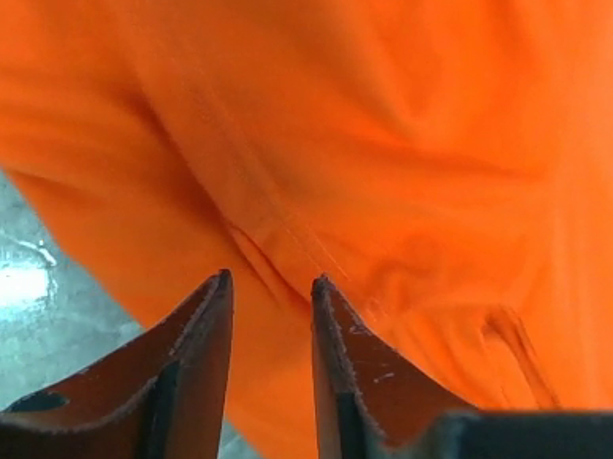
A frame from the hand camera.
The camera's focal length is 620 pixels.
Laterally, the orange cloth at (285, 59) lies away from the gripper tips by 2 mm to the right.
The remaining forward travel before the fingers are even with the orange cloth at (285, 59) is 80 mm.
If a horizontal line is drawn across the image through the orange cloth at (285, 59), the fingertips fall below it.
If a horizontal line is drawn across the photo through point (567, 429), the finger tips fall above it.
